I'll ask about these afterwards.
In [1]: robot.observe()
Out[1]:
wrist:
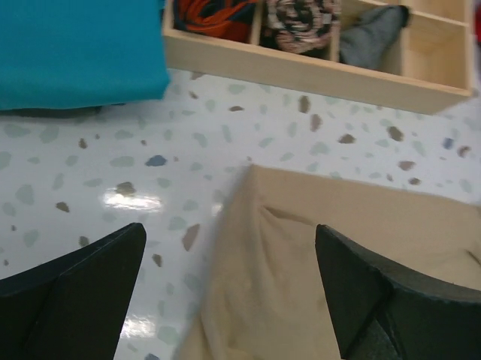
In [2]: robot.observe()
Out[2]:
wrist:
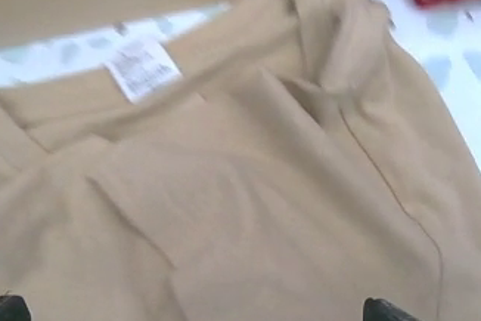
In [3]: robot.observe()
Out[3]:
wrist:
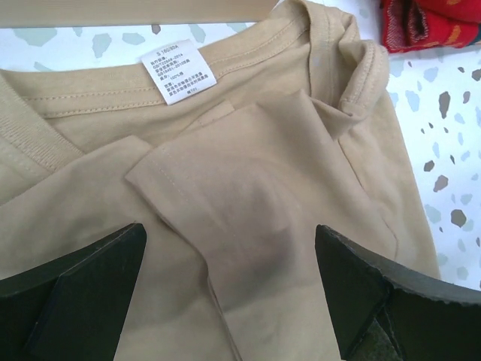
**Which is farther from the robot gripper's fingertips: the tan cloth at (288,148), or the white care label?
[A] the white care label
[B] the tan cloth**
A

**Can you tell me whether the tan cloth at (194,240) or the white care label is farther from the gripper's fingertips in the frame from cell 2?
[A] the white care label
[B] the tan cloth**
A

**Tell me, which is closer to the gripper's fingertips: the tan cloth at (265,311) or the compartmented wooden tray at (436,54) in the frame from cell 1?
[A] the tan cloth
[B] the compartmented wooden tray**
A

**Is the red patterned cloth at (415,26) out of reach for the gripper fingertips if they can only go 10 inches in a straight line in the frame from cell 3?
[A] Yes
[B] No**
B

